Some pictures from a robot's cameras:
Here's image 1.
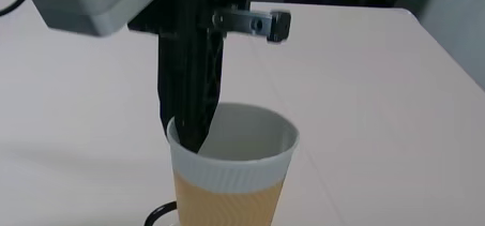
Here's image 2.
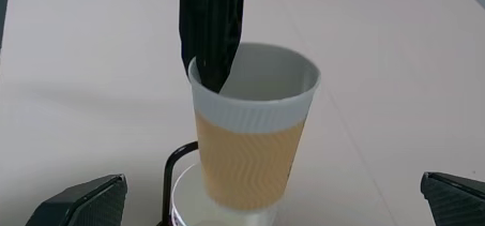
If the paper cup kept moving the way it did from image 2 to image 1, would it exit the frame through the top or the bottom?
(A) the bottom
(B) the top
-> A
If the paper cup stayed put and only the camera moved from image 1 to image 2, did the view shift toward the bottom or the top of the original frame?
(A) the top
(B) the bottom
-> B
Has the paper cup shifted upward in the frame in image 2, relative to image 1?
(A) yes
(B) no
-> A
